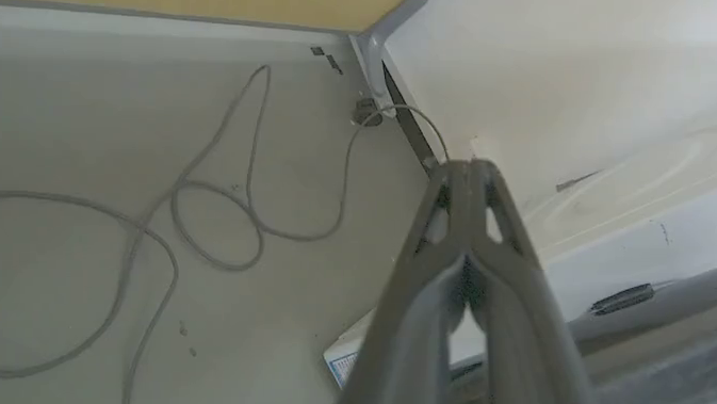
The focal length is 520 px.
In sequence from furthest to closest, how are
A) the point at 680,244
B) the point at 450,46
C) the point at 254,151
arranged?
the point at 450,46 → the point at 254,151 → the point at 680,244

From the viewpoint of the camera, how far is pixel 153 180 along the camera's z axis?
0.78 meters

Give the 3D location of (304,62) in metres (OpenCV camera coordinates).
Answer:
(-0.111, -0.286, 1.095)

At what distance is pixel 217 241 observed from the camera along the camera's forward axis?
80.6 cm

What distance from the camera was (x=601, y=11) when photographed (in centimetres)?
92.9

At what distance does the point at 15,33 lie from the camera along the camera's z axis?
0.73 meters

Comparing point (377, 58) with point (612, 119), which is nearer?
point (612, 119)

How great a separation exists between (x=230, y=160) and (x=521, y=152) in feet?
1.96

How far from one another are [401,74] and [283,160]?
44.8 centimetres

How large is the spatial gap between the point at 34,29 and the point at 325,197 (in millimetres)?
478

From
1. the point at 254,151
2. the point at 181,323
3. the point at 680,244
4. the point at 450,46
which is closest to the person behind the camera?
the point at 680,244

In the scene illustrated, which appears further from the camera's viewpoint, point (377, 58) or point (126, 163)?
point (377, 58)

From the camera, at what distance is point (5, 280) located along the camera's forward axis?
62.7cm

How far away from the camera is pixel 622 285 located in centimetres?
49.1

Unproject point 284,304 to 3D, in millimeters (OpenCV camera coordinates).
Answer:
(-103, 149, 831)

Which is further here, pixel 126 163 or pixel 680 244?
pixel 126 163

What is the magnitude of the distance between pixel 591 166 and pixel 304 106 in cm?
59.1

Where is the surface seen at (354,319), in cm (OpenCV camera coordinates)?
(-0.4, 19.1, 90.4)

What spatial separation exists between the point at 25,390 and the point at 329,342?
1.243 ft

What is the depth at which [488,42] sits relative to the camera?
110.0cm

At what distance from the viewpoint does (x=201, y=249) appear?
784 mm

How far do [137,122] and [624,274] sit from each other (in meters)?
0.68

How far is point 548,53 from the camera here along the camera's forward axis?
3.343 ft
